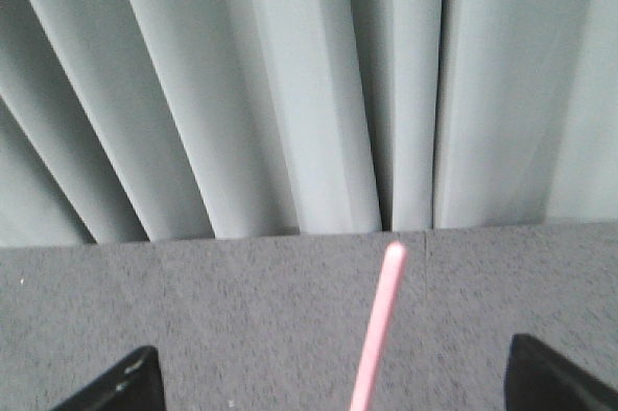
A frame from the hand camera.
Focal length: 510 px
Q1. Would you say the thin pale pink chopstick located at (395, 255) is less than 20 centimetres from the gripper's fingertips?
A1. Yep

